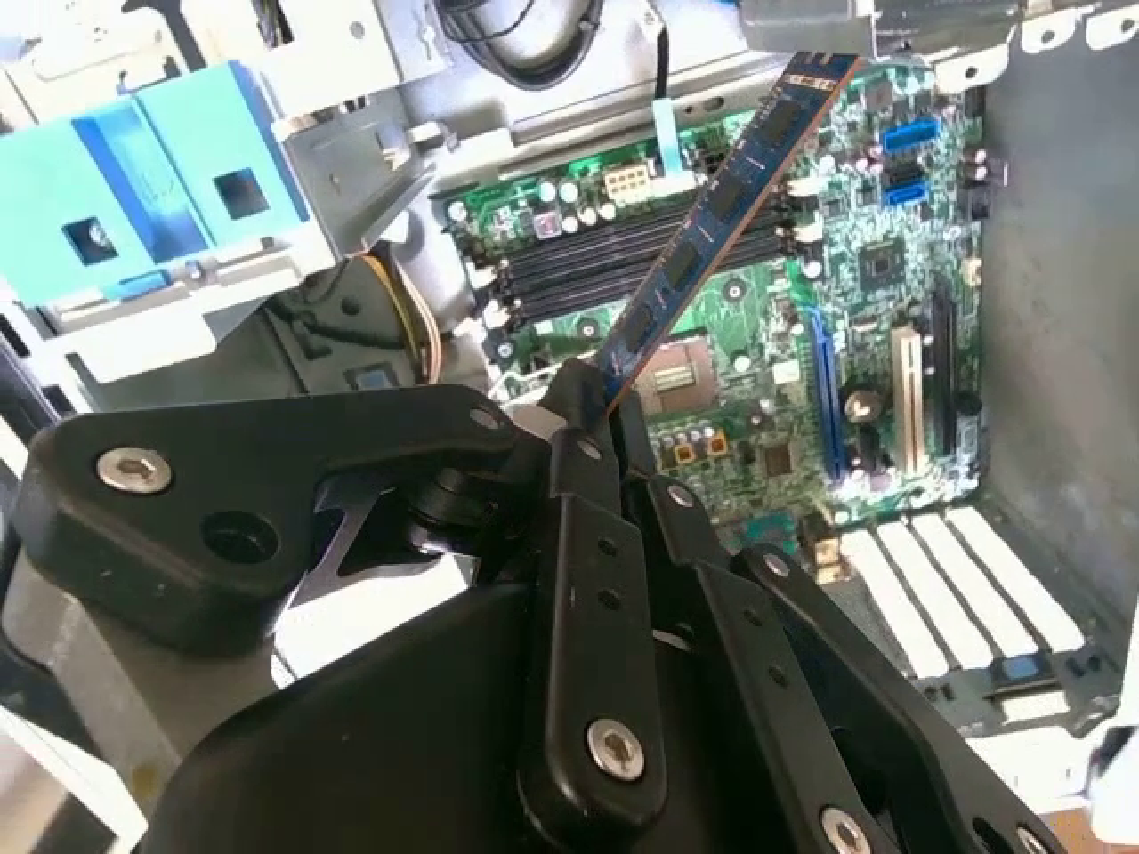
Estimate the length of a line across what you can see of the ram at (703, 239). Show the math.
Physical size ≈ 7.7 cm
Edge pixels: (606, 381), (832, 53)
Size in the image = √((832 − 606)² + (381 − 53)²) = 398 px
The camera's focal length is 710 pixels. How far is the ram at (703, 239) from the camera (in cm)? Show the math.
Distance from the camera = focal length × physical size / size in the image = 710 × 7.7 / 398 = 13.7 cm
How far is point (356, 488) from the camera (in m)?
0.092
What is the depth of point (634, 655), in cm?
7.5
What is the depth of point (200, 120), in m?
0.166
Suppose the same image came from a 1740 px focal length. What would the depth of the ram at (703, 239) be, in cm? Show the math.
Distance from the camera = focal length × physical size / size in the image = 1740 × 7.7 / 398 = 33.7 cm
